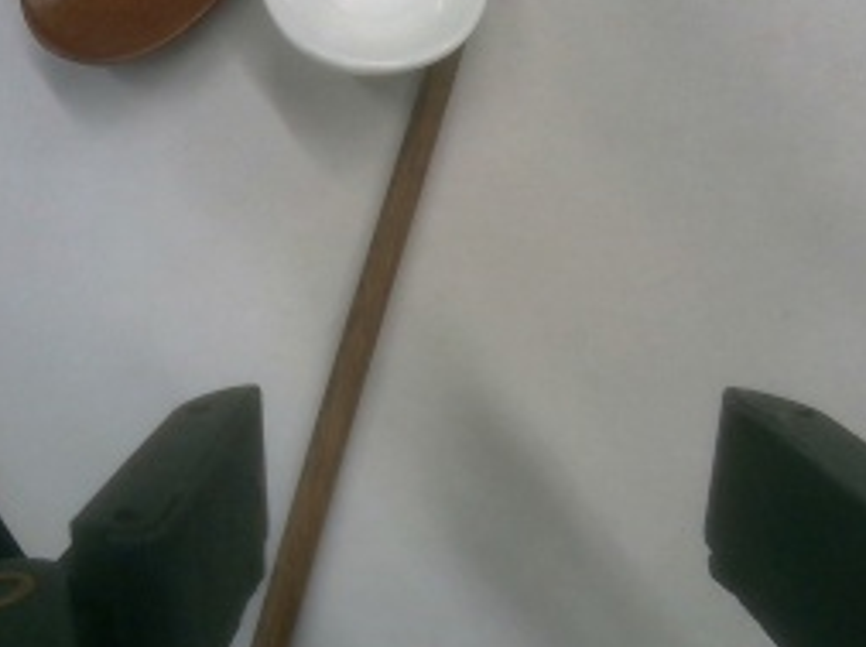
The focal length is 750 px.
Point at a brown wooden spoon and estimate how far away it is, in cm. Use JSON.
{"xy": [100, 15], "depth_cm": 13.6}
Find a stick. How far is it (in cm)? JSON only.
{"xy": [412, 159], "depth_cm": 15.2}
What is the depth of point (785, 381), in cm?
15.3
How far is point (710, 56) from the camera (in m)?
0.157
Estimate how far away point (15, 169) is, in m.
0.151
